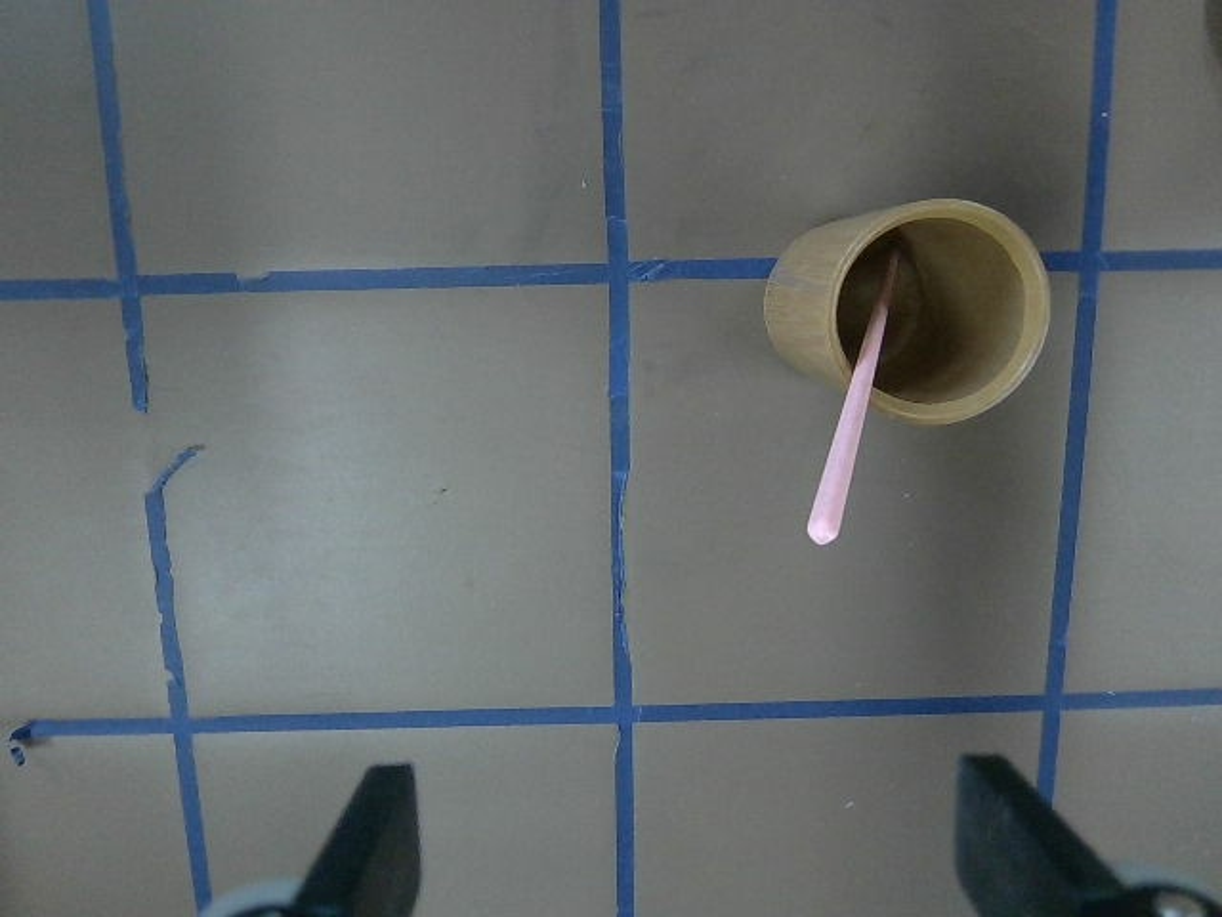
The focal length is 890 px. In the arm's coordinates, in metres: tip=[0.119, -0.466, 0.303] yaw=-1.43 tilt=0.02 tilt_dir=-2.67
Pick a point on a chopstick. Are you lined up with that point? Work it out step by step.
Chopstick: pixel (850, 409)
Going straight down, the gripper lands at: (634, 490)
Gap right in the picture ≈ 0.071 m
Gap up in the picture ≈ 0.054 m
Picture right, in the arm's axes = (cos(yaw), sin(yaw)) = (cos(-1.43), sin(-1.43)) = (0.140, -0.990)
Picture up, in the arm's axes = (-sin(yaw), cos(yaw)) = (0.990, 0.140)
Move = gap right * picture right + gap up * picture up = 0.071 * (0.140, -0.990) + 0.054 * (0.990, 0.140) = (0.063, -0.063) m
Goal = tip + move = (0.119, -0.466) + (0.063, -0.063) = (0.182, -0.529) m
Distance to move = sqrt(0.063^2 + (-0.063)^2) = 0.089 m
Lined up (within 0.02 m)? 0.089 >= 0.02, so no
